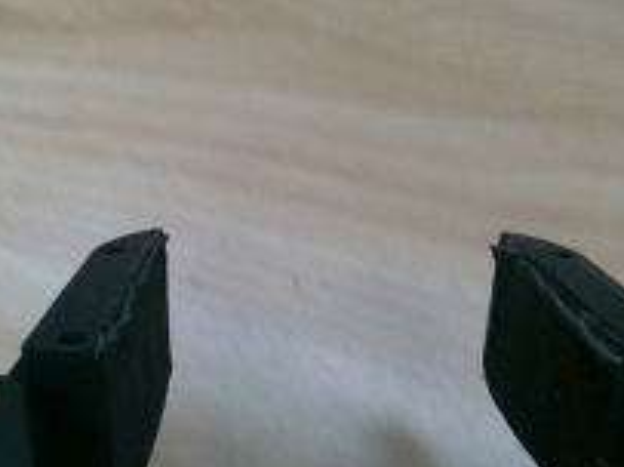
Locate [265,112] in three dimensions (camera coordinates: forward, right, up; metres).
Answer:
(0.161, -0.011, 0.029)

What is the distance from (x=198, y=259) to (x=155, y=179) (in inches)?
0.89

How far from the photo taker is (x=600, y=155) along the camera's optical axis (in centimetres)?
16.7

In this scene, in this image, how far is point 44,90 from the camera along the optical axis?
156mm

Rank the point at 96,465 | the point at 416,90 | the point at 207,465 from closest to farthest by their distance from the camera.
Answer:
the point at 96,465
the point at 207,465
the point at 416,90

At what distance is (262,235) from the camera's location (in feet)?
0.464

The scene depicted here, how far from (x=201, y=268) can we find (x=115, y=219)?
0.022m

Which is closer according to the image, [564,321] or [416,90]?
[564,321]

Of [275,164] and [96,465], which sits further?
[275,164]

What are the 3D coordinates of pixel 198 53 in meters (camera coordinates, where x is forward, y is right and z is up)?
(0.169, -0.029, 0.045)

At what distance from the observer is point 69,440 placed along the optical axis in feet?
0.222

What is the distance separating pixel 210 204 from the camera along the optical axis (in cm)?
14.4

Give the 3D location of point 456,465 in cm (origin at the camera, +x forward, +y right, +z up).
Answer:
(12.0, 2.6, -4.2)

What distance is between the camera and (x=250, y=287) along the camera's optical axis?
0.441 feet

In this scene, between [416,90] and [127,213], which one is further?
[416,90]

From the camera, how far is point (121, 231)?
0.451ft

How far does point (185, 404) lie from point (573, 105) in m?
0.123

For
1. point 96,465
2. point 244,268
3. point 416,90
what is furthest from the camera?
point 416,90

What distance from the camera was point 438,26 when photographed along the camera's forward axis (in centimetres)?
18.6

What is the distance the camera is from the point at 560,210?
15.6 centimetres

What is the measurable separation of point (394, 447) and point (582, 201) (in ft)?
0.249

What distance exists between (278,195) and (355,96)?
3.7cm

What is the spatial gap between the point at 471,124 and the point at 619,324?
0.101m
